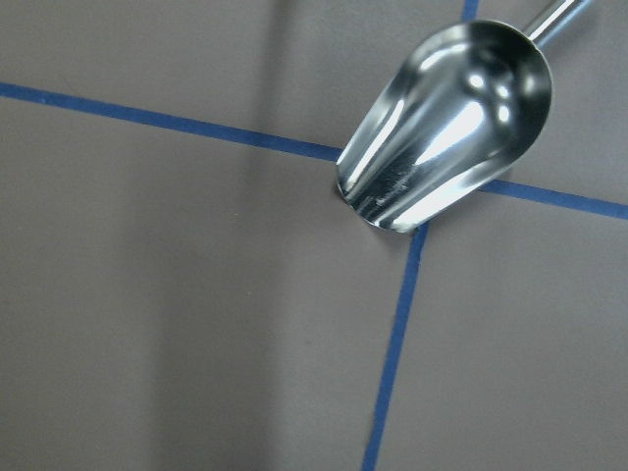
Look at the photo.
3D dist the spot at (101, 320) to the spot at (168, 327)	5 centimeters
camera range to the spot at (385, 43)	33 centimeters
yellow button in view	no
